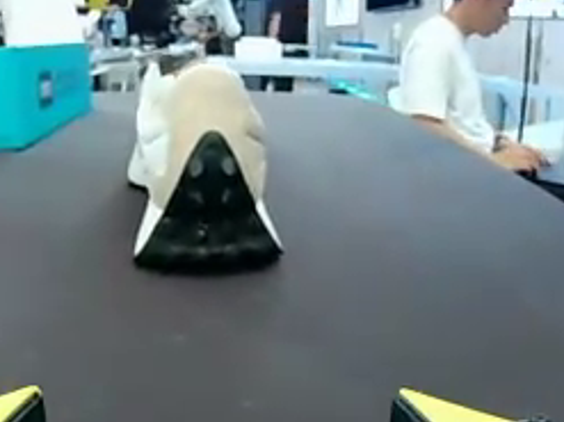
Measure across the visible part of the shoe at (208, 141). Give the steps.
True span ≈ 12.2 cm
Edge pixels: (208, 65), (208, 270)
Span in the image = 270 - 65 = 205 px
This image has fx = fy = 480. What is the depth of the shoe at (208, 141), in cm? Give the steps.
Distance from the camera = focal length · true span / span in the image = 480 · 12.2 / 205 = 28.6 cm
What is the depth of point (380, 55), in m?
5.26
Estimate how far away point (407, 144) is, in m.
0.67
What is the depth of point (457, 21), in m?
1.22
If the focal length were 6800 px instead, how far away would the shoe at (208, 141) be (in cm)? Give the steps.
Distance from the camera = focal length · true span / span in the image = 6800 · 12.2 / 205 = 404.7 cm
